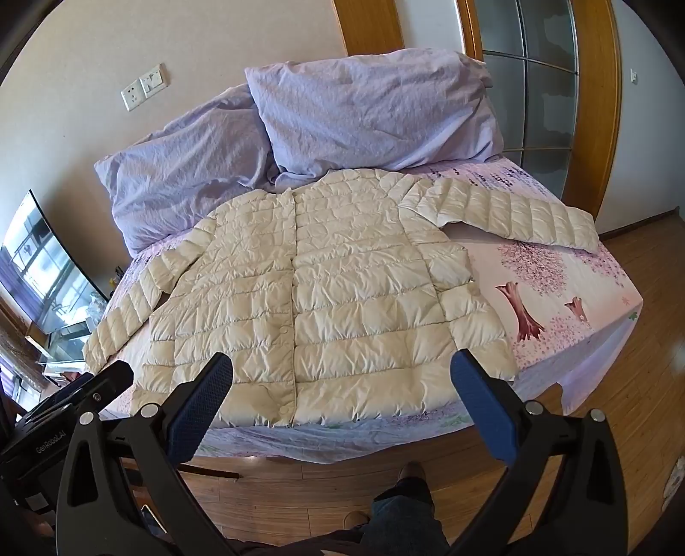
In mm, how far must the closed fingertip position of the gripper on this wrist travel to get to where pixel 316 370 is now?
166

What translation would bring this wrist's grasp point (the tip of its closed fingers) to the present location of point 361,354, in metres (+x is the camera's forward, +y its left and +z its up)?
(0.151, -0.021, -0.047)

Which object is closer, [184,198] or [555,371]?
[555,371]

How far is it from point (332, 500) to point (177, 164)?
1.176 m

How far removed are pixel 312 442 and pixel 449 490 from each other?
0.713 m

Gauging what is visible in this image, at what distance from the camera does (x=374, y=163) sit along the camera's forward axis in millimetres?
586

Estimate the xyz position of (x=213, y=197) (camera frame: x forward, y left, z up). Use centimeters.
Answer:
(61.8, 34.1, 21.3)

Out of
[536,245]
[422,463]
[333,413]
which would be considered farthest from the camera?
[422,463]

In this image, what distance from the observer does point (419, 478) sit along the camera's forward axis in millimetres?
663

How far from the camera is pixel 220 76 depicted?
516 mm

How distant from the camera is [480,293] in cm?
31.3

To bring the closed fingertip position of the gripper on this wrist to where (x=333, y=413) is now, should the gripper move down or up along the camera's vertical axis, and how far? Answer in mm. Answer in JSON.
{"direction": "down", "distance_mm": 97}

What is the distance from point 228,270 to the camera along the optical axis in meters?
0.414

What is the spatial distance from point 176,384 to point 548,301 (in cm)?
54.3

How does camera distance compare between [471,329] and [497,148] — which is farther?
[497,148]

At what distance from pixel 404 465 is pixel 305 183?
969 mm

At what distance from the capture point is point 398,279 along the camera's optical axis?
0.327 metres

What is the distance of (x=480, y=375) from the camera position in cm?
8.1

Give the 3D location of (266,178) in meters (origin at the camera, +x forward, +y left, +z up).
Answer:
(0.639, 0.199, 0.262)

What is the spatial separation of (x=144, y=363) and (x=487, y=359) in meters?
0.498

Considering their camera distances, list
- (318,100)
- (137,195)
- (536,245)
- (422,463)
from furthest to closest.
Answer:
1. (422,463)
2. (137,195)
3. (318,100)
4. (536,245)

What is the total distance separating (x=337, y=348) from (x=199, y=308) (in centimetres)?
22.7

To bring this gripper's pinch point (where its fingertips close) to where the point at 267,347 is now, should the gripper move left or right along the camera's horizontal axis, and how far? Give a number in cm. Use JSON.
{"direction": "left", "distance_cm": 9.0}

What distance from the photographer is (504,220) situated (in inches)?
15.42

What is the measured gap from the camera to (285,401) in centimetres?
26.2

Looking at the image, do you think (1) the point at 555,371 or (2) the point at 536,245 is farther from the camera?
(2) the point at 536,245

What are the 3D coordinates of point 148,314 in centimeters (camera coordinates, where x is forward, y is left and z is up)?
(42.4, 38.9, -7.3)
